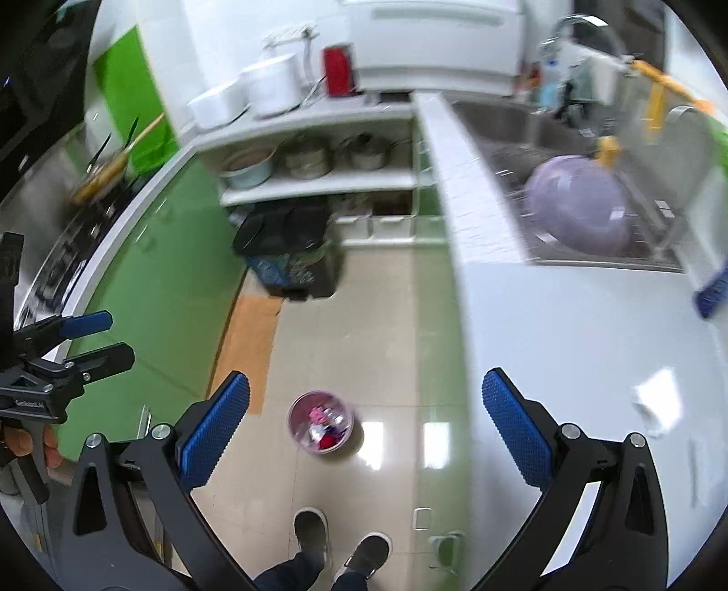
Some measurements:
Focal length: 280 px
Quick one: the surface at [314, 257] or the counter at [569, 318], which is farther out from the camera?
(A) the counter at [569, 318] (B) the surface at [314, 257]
B
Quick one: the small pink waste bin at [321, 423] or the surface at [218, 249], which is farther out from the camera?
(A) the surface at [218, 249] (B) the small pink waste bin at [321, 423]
A
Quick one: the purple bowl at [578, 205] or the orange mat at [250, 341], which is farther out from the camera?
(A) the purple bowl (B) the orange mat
B
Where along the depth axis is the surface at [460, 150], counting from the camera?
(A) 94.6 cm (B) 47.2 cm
B
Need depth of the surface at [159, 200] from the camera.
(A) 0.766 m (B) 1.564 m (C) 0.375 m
A
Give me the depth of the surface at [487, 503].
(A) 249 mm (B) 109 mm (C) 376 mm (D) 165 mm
D
